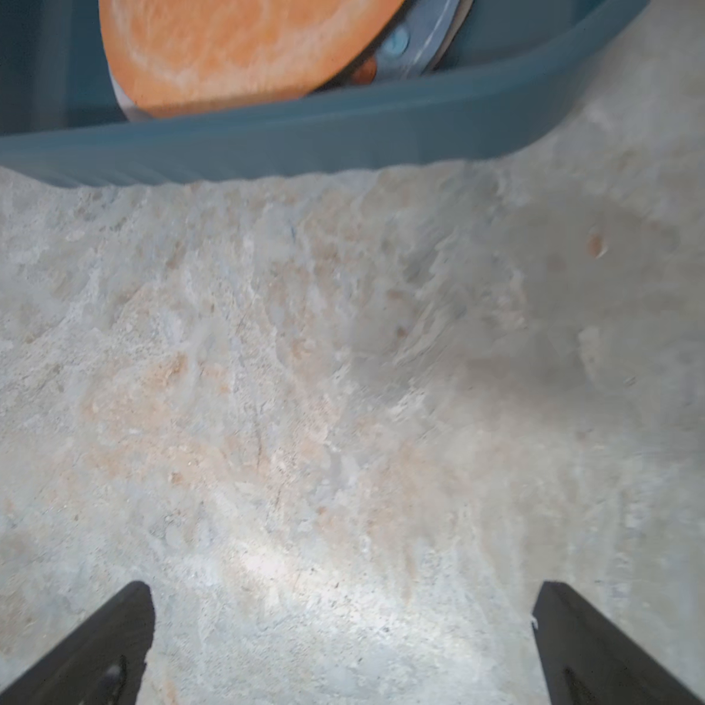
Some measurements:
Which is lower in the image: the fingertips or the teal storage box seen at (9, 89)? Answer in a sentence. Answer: The fingertips are lower in the image.
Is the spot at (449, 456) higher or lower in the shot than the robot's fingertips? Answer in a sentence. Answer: The spot at (449, 456) is higher in the shot.
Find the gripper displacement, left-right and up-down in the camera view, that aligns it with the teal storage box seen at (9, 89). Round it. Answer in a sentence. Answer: Jog 23 cm left and 13 cm up.
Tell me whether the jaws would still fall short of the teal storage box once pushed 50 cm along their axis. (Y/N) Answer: N.
